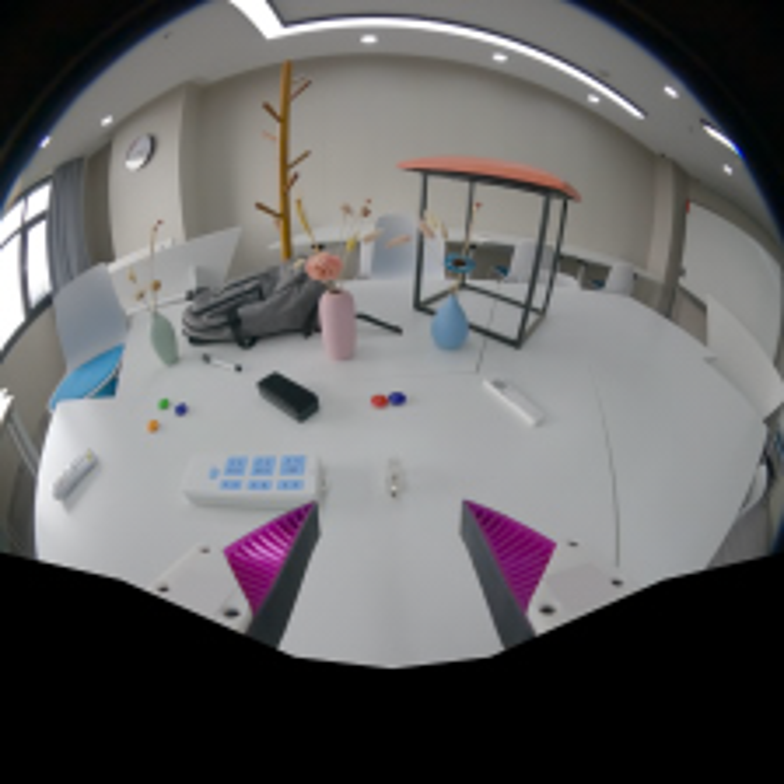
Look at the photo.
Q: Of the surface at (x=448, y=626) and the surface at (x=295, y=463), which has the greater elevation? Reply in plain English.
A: It's the surface at (x=295, y=463).
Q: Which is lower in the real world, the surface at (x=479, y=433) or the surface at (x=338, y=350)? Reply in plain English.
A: It's the surface at (x=479, y=433).
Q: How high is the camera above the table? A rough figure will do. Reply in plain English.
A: It's 15 inches up.
